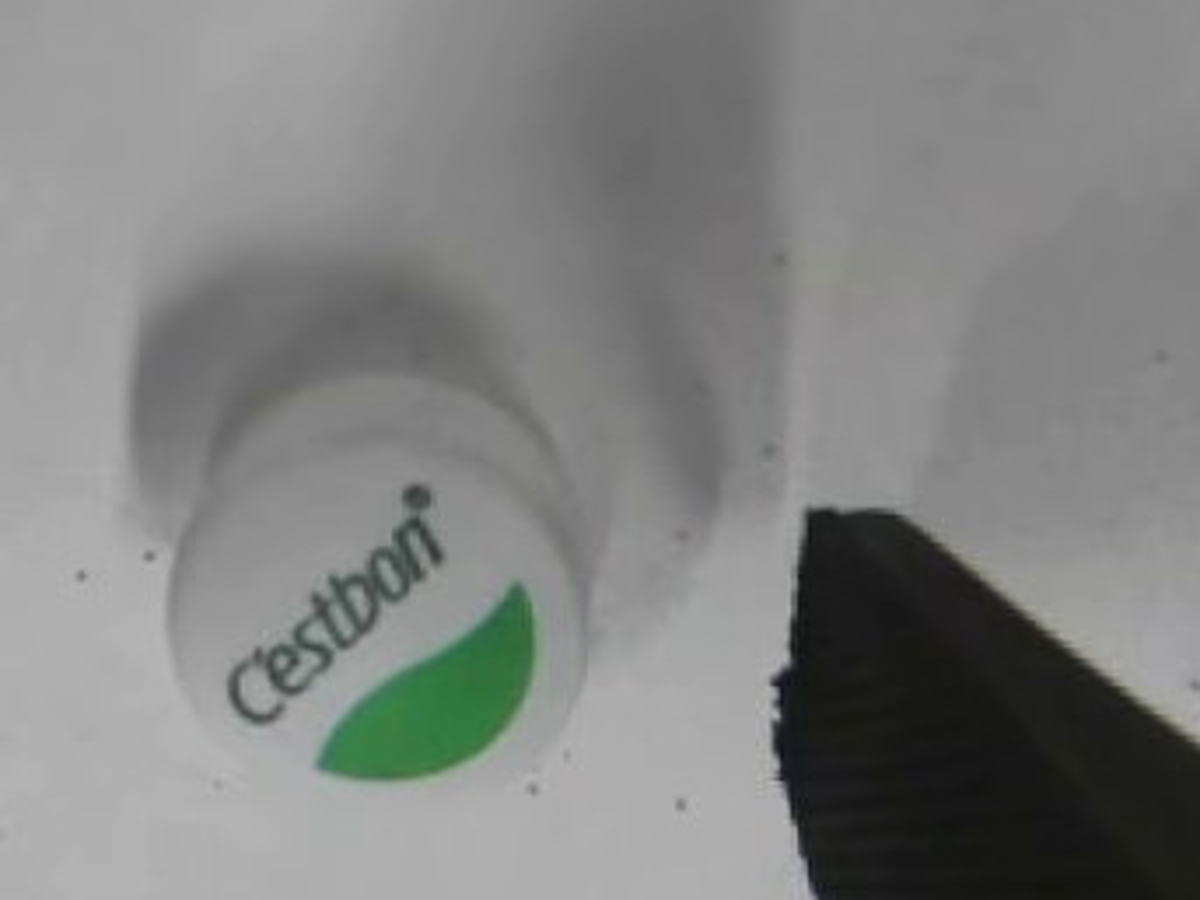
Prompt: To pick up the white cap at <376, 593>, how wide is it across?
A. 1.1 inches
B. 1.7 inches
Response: A

